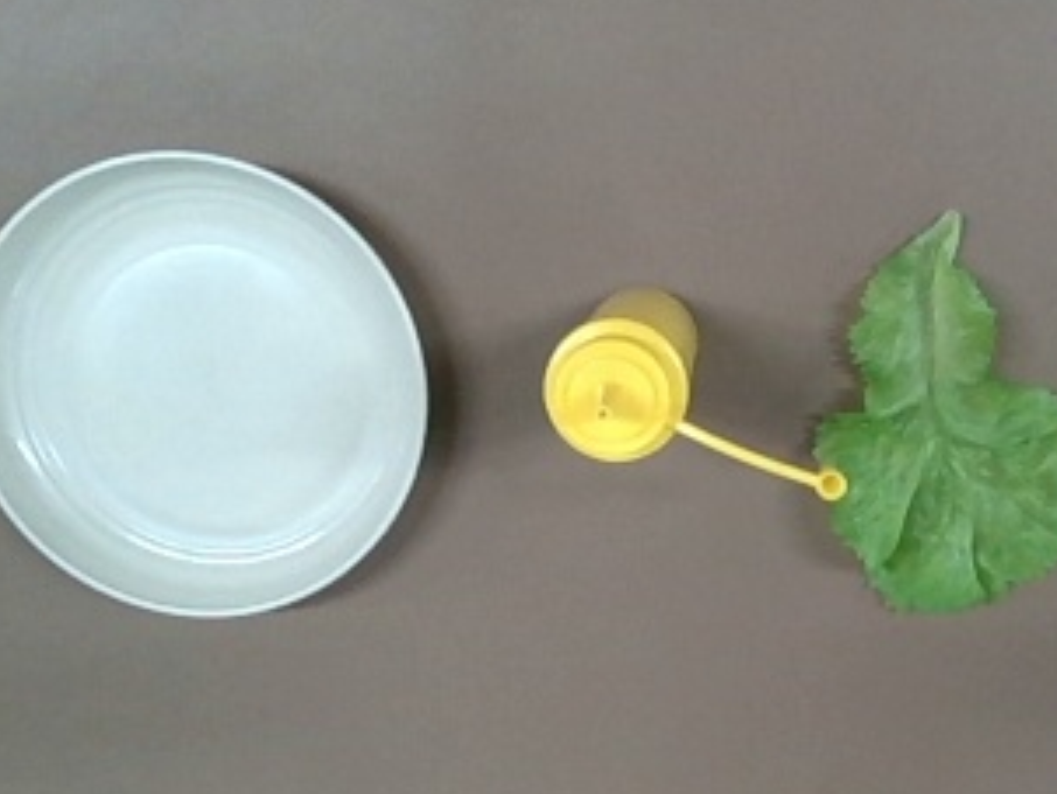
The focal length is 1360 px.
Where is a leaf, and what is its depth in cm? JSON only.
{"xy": [971, 466], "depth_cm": 57.6}
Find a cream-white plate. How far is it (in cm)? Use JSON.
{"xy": [194, 397], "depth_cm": 58.4}
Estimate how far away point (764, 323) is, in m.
0.58
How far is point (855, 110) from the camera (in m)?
0.56
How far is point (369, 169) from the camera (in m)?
0.57
